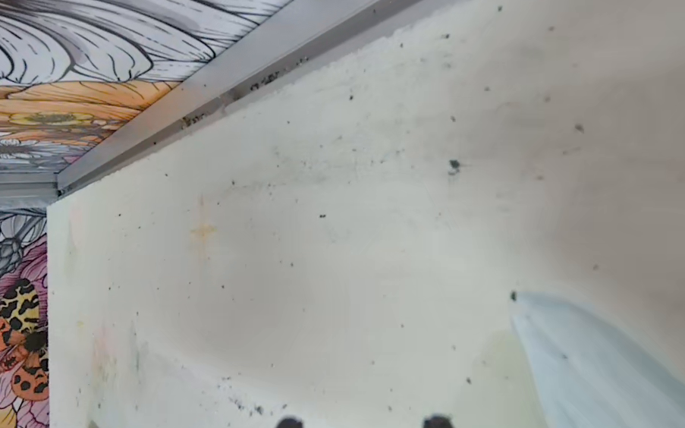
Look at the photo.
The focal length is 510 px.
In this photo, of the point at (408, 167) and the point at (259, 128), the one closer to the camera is the point at (408, 167).
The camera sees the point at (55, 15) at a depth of 21.1 cm.
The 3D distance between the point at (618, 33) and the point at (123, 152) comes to 42.1 cm.
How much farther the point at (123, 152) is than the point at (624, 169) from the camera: 34.0 cm.
